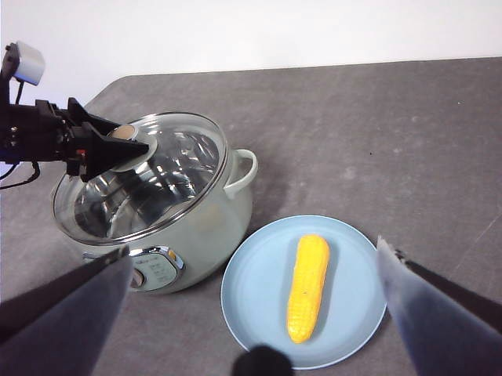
Which side edge, left or right, could the lid reach only after the longer sideways trip?
right

Sweeping a ruler's edge bottom-to-top across the picture, which object does it meet first, the yellow corn or the lid?
the yellow corn

With scissors working up from the picture's bottom, which of the lid or the yellow corn do they reach first?
the yellow corn

Going by the picture, should the lid be shifted left or right to make it more off-centre?
left

